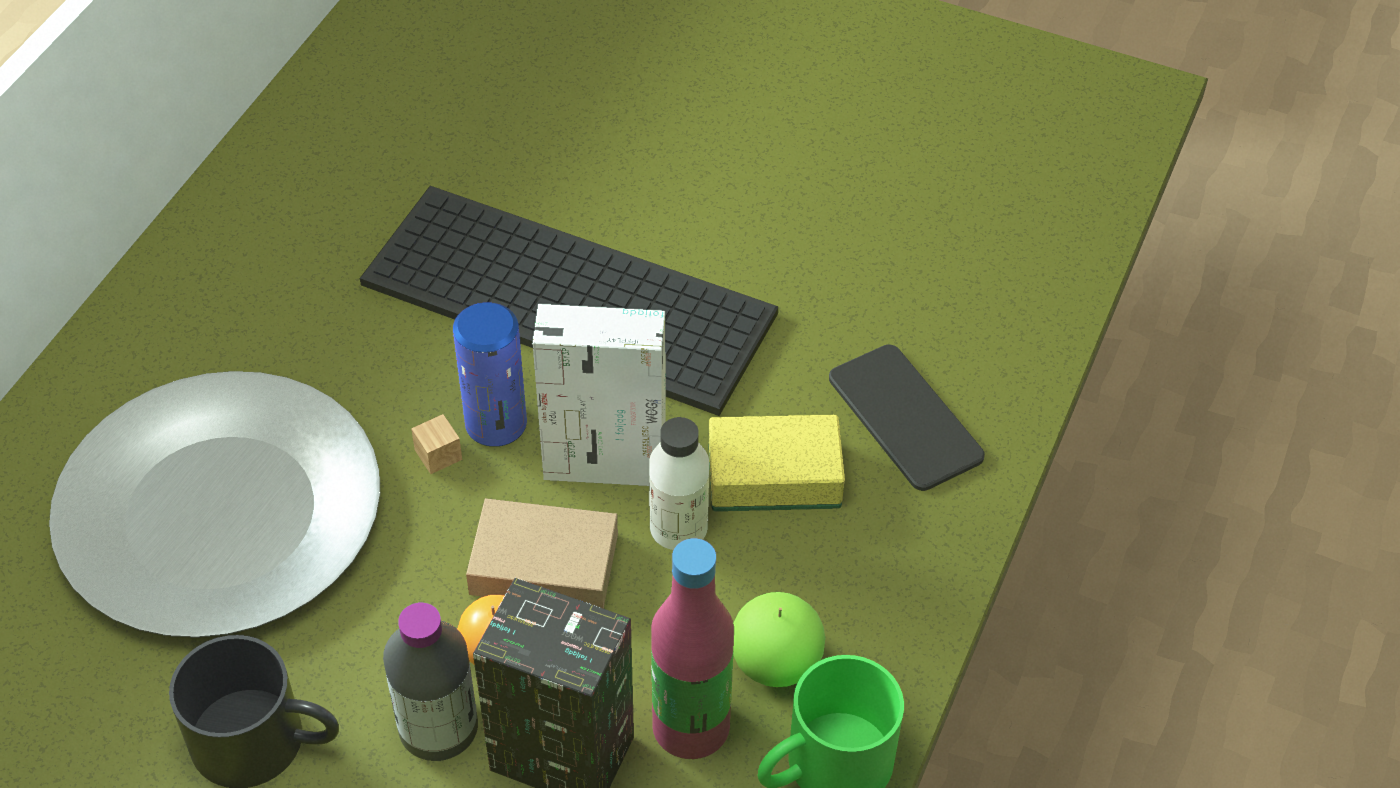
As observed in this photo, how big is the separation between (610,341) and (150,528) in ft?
1.392

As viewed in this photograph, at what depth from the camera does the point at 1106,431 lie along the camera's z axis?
2530 mm

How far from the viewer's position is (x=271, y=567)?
1.639 meters

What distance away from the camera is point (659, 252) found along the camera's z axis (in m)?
1.868

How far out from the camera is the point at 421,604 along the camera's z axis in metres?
1.445

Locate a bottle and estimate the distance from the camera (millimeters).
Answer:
(692, 658), 1428 millimeters

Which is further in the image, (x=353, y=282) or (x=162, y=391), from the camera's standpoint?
(x=353, y=282)

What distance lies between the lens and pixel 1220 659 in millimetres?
2324

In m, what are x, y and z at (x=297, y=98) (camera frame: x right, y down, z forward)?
(-0.398, -0.292, 1.991)

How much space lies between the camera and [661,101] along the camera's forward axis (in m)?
1.995

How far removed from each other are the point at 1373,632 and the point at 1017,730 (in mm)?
449

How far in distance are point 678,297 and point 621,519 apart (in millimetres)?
240

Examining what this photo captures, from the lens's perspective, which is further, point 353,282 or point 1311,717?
point 1311,717

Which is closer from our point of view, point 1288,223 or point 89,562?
point 89,562

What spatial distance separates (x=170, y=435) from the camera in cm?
171.7

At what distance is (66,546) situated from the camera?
5.347 feet

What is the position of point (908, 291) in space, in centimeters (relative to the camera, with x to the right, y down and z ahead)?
(19.1, -9.4, 184.1)

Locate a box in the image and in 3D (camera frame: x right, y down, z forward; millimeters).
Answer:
[599, 392], at (-80, -1, 1605)

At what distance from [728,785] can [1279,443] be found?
1.242m
